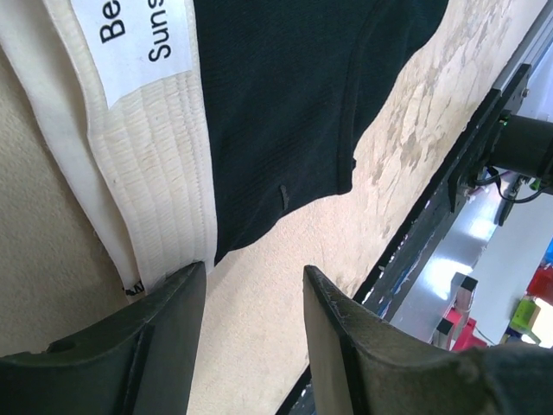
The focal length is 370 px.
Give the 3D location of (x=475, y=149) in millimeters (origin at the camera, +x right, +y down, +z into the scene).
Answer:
(218, -64, 410)

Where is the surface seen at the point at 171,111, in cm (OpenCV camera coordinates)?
(-3.0, -2.7, 10.5)

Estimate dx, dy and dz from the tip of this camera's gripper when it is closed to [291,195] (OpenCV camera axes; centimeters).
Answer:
(1.7, -3.1, 2.8)

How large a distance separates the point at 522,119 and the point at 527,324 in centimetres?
242.3

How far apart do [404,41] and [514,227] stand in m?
2.664

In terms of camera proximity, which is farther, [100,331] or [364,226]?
[364,226]

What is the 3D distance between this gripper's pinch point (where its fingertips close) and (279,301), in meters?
0.081

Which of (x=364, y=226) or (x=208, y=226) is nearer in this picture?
(x=208, y=226)

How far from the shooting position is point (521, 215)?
8.013ft

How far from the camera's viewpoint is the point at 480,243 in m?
0.812

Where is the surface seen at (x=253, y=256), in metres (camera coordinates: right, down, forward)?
(-0.011, 0.024, 0.183)

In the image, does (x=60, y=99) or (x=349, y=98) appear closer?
(x=60, y=99)

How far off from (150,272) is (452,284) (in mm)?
713

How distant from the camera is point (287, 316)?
23.9 centimetres

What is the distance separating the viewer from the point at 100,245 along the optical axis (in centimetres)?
11.6

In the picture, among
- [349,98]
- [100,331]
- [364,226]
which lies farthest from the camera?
[364,226]

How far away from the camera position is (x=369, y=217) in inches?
11.04

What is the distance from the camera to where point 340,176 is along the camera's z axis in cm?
20.1

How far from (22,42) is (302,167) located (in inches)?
4.51

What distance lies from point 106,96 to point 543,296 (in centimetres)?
298.6

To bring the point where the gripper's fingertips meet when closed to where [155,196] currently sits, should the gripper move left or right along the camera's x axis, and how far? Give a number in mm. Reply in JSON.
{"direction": "left", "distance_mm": 27}

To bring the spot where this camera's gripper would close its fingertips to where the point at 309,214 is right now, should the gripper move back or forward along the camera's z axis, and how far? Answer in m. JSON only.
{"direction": "forward", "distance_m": 0.061}

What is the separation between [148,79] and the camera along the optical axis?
3.78 inches

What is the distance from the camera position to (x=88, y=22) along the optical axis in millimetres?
80

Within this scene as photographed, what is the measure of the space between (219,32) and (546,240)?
9.994 ft

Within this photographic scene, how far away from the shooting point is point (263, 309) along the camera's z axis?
21.2 cm

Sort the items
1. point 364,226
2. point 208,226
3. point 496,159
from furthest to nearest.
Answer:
point 496,159 > point 364,226 > point 208,226
